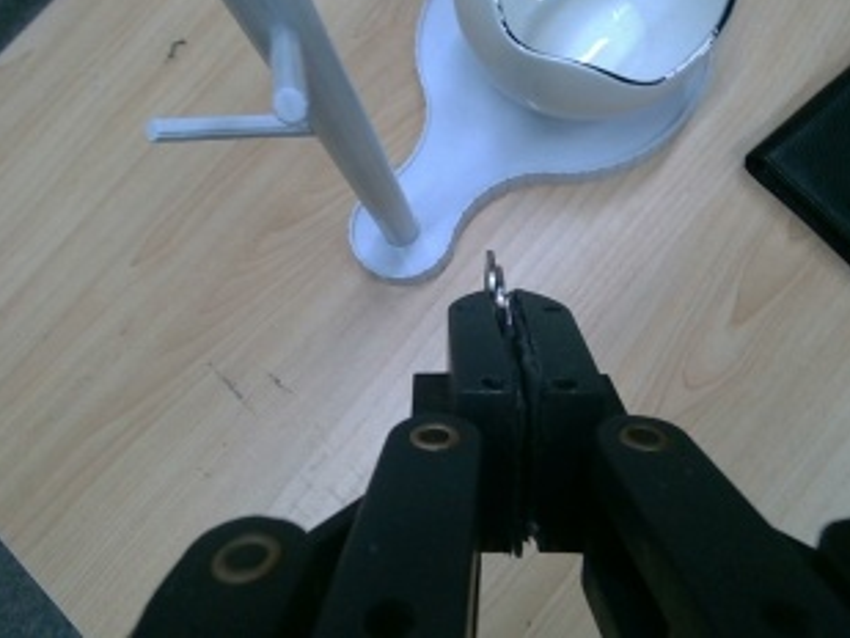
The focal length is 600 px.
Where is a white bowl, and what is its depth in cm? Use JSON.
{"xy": [590, 45], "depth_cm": 33.7}
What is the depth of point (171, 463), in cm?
32.8
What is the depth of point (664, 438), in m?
0.072
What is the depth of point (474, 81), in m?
0.341
